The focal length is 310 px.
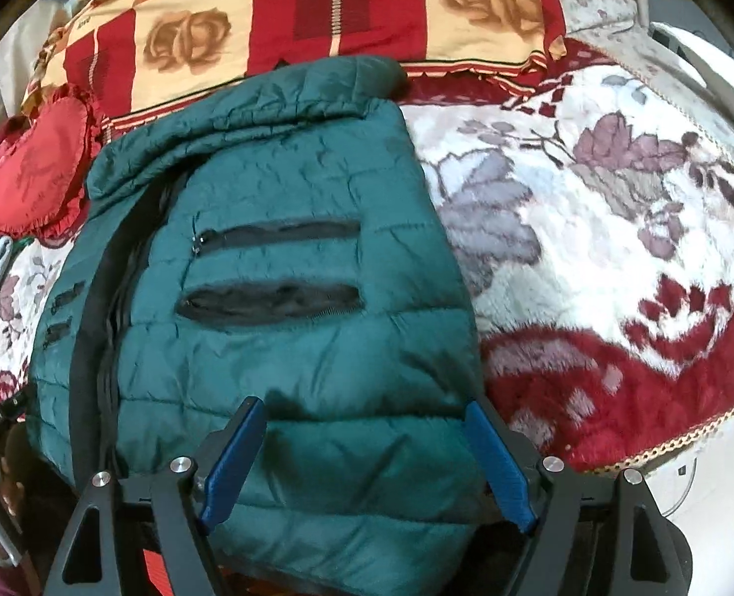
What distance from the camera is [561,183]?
0.657 ft

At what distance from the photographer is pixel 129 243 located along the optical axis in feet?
0.66

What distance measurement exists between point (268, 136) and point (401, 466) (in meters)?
0.29

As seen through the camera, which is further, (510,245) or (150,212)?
(150,212)

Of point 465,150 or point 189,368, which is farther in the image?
point 465,150

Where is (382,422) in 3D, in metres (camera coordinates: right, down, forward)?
(0.006, 0.049, 0.112)

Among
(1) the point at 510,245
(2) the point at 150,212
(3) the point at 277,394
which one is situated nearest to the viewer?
(3) the point at 277,394

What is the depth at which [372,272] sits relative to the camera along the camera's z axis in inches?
5.64

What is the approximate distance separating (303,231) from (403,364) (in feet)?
0.30

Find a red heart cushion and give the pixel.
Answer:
[35,173]

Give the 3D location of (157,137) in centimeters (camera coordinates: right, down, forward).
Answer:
(-22.7, -18.2, 24.5)

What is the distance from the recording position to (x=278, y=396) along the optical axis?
0.402ft

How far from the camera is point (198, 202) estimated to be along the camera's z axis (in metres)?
0.20

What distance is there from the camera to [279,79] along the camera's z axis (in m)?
0.26

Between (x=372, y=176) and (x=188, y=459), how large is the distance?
0.561ft

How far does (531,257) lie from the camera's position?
0.17 meters

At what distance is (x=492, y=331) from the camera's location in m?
0.15

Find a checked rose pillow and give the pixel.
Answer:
(338,20)

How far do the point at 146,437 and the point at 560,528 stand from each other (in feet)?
0.62
